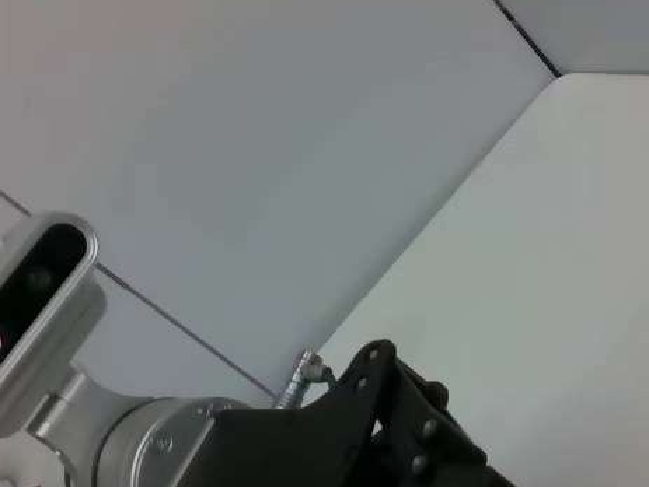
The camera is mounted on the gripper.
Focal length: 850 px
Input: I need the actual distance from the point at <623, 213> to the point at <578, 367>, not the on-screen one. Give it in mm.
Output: About 132 millimetres, straight-line.
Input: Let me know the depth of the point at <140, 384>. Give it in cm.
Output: Around 76 centimetres.
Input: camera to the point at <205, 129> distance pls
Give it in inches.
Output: I'd estimate 29 inches.
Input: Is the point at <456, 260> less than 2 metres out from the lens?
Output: Yep.
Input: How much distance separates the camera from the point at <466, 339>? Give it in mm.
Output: 633 millimetres or so.
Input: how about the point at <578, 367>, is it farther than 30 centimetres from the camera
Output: Yep.
